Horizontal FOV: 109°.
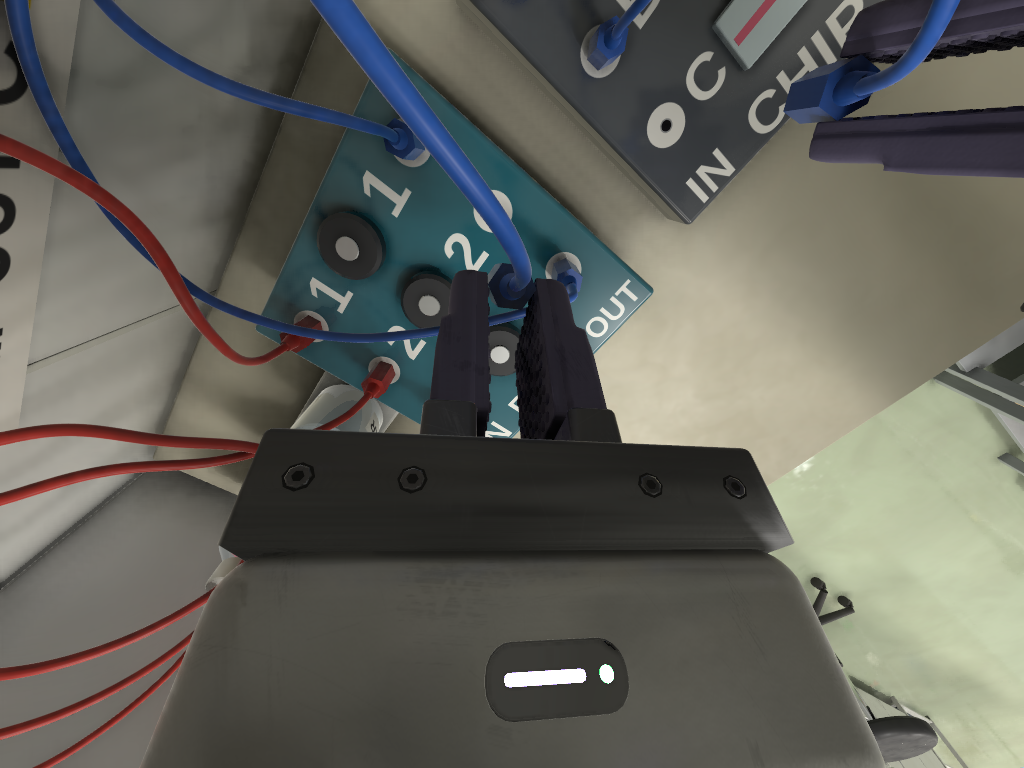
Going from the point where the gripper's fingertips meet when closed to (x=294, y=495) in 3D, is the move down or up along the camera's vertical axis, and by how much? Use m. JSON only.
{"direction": "down", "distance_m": 0.040}

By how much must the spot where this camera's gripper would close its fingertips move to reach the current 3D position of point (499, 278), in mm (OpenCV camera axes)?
(-1, -9, -19)

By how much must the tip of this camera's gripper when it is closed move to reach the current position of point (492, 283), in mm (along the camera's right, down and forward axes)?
(-3, -7, -19)

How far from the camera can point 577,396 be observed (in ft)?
0.286

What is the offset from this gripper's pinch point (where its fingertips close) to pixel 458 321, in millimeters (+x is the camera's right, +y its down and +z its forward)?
(-11, 6, -33)

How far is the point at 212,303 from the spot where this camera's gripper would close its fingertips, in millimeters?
116

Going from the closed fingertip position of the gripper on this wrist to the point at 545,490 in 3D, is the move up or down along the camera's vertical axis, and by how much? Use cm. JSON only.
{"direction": "down", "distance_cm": 4.2}

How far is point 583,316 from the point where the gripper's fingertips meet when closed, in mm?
107

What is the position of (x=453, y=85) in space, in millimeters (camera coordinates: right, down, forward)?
(-35, -178, 219)

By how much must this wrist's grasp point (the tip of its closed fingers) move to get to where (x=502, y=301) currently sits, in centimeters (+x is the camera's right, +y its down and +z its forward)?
(0.0, -0.2, -1.7)

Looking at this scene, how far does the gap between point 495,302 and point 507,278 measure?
0.010 m

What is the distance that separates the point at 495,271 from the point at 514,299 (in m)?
0.011

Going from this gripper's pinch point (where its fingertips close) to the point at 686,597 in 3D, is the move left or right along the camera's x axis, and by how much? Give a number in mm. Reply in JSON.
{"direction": "right", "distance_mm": 30}

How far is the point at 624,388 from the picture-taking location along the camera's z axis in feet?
1.067

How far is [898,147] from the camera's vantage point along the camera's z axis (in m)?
0.100

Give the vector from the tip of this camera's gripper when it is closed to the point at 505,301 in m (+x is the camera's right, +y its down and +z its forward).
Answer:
(0.001, -0.002, -0.017)

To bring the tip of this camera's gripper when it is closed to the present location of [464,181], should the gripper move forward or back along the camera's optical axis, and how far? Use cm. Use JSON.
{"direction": "back", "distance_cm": 7.2}

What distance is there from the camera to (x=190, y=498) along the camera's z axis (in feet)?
1.238

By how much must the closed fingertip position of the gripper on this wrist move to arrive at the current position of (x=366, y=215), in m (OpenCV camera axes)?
(-0.074, -0.067, 0.066)
